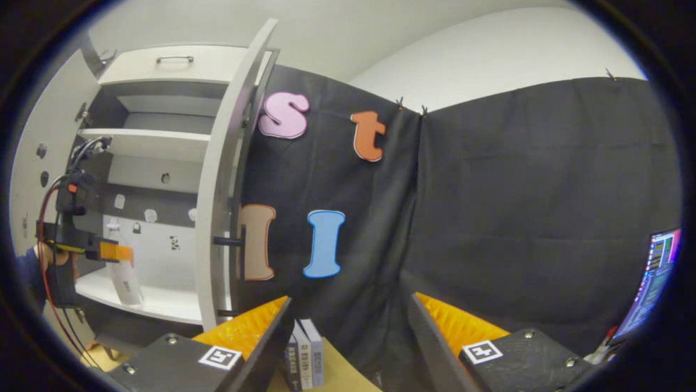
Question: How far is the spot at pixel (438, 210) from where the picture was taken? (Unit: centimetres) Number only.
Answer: 85.1

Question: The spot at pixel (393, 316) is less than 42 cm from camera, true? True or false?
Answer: false

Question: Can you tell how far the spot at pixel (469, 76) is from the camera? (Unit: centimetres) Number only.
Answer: 89.0

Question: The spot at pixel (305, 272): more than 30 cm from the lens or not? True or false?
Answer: true

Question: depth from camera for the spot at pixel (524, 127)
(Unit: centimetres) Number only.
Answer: 58.1

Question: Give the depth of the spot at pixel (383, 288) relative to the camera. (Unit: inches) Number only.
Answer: 36.6

